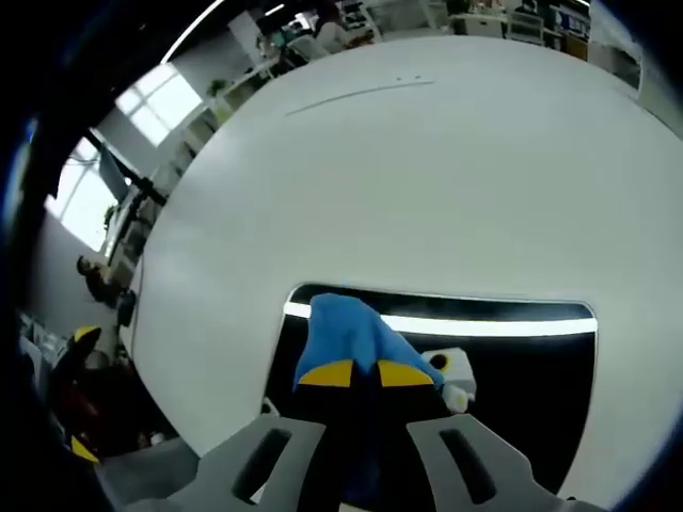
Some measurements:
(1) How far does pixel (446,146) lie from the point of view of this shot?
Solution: The camera is 19.7 cm from pixel (446,146).
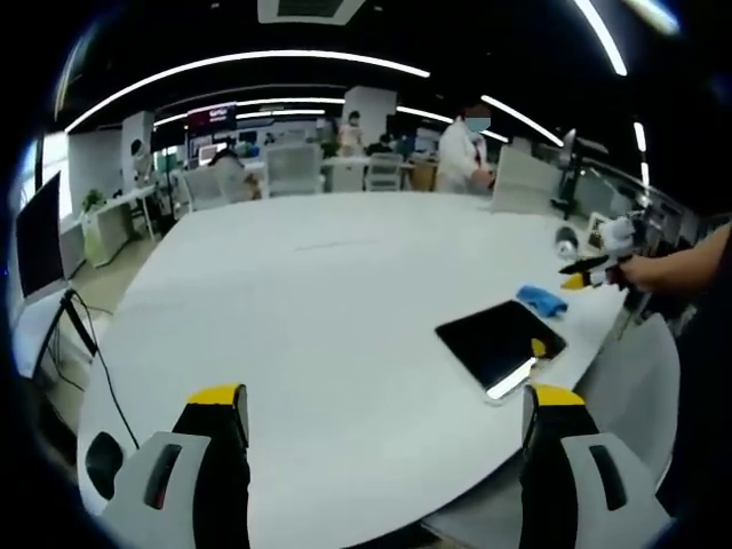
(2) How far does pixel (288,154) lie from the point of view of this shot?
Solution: The camera is 170.5 cm from pixel (288,154).
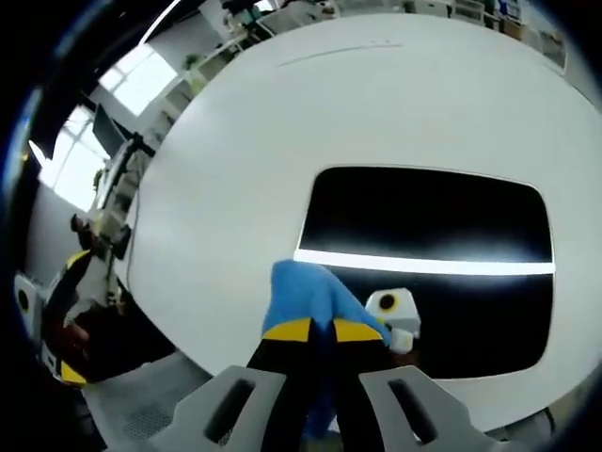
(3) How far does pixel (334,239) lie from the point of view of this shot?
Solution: The camera is 15.4 cm from pixel (334,239).
